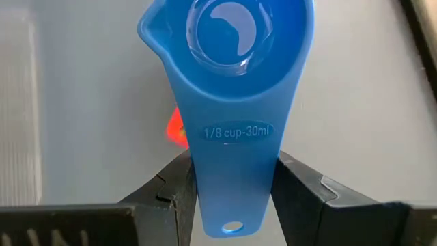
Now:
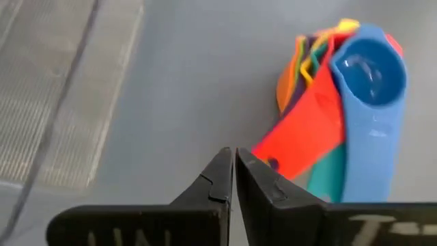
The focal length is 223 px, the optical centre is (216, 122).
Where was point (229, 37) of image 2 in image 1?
[131, 34]
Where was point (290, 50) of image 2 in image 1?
hidden
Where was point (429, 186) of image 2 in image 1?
[318, 110]
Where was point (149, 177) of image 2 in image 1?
[97, 178]
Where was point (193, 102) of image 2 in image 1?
[116, 101]
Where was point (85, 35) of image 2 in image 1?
out of view
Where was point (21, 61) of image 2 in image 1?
out of view
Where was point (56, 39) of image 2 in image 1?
out of view
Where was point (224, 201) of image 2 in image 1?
on the gripper
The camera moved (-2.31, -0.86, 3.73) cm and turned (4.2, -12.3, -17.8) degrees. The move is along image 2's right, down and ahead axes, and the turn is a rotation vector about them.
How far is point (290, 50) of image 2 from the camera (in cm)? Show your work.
Match in image 1: hidden, so can't triangulate
Estimated depth ≈ 23.5 cm
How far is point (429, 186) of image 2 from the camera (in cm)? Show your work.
Match in image 1: (318, 110)
Lens distortion: small
Without the rotation = (318, 110) rotated by (-4.2, 12.3, 17.8) degrees = (379, 170)
Shift in x = 379 - 429 = -50 px
Pixels from centre = 379 - 216 = 163 px
Depth = (focal length · move right - pixels from centre · move ahead) / shift = (223 · (-2.31) - 163 · 3.73) / (-50) = (-515.13 - 607.99) / (-50) = -1123.12 / (-50) = 22.5 cm
